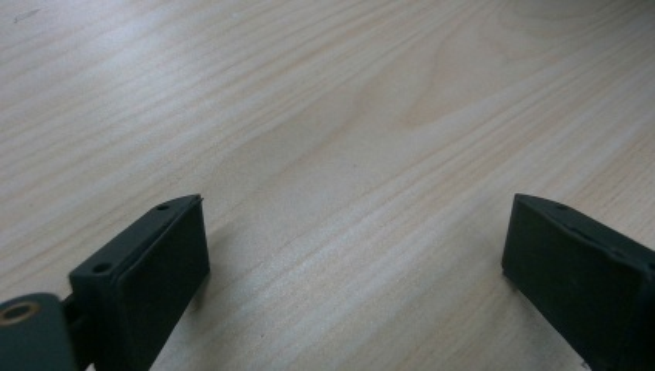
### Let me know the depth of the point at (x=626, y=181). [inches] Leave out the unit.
4.4

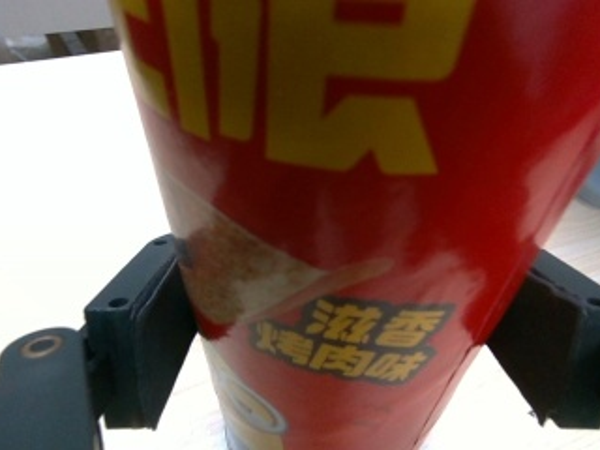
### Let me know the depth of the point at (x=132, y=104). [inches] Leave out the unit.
12.5

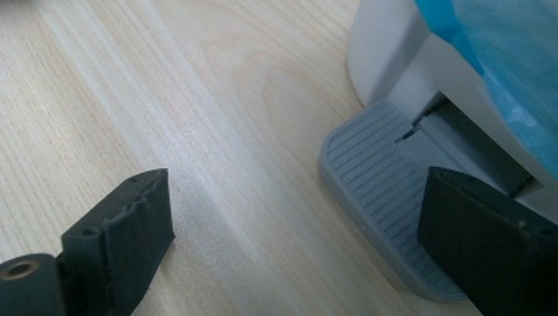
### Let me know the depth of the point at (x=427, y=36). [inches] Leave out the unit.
4.0

